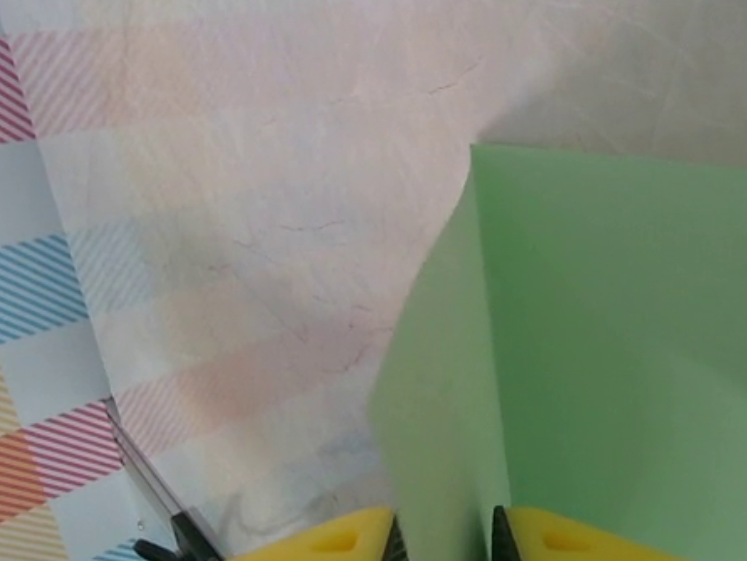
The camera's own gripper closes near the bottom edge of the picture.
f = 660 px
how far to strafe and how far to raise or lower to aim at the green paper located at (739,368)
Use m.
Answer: right by 0.047 m, then up by 0.014 m
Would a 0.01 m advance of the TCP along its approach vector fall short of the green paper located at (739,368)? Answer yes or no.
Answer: yes
